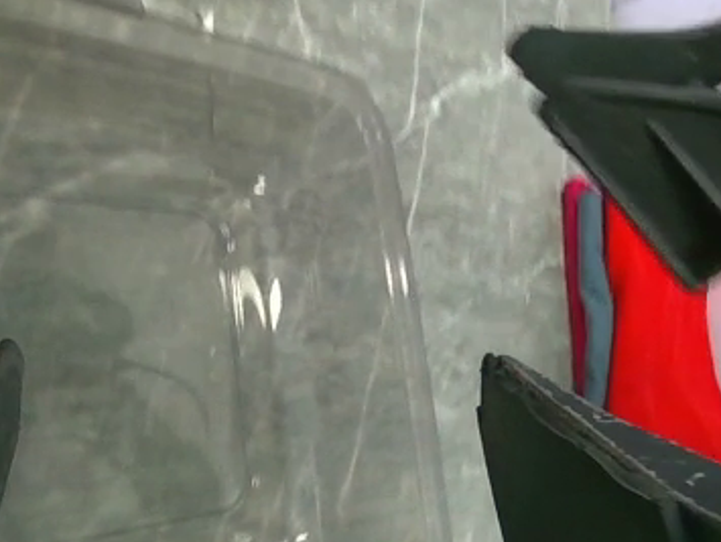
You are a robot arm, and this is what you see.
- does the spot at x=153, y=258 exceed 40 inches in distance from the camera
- No.
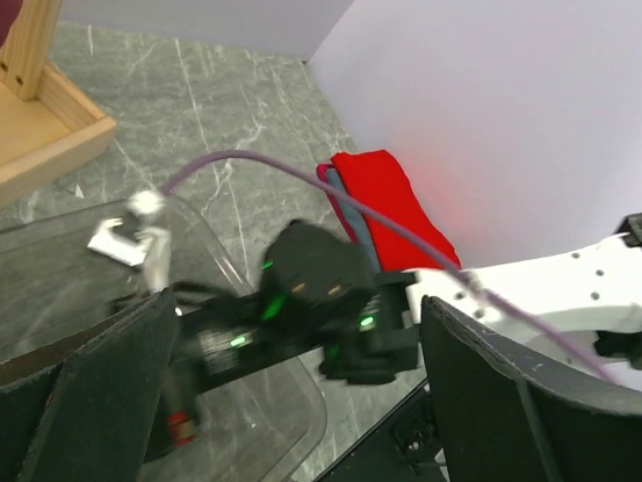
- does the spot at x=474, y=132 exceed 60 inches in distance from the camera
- No.
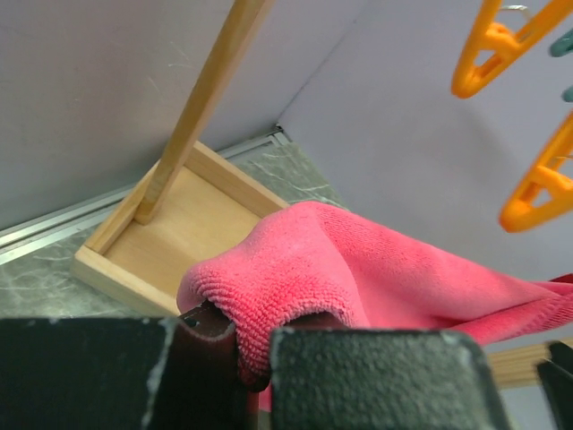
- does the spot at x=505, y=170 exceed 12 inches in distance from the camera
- Yes.
